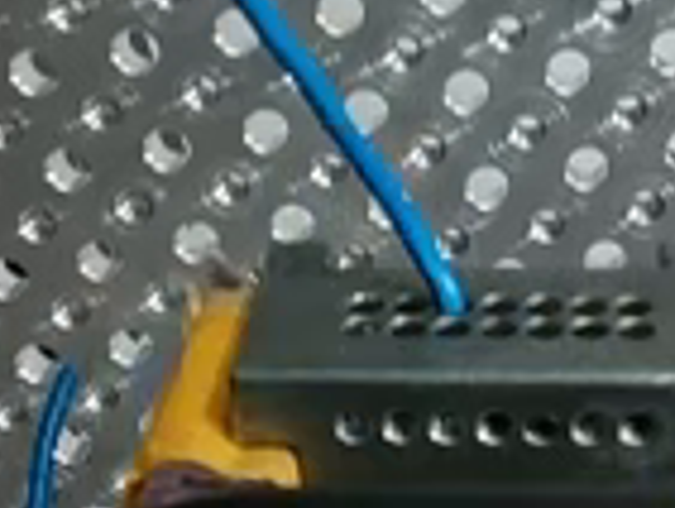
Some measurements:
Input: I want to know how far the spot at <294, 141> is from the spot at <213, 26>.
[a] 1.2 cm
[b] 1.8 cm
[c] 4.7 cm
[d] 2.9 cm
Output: d
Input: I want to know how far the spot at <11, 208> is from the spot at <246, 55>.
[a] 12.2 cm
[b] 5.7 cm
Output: b
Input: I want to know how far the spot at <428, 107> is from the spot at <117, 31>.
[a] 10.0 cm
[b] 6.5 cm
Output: b
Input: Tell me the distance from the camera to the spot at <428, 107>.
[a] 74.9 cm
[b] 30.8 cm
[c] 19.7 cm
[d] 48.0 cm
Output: b
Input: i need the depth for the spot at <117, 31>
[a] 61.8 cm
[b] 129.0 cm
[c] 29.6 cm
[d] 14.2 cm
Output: c
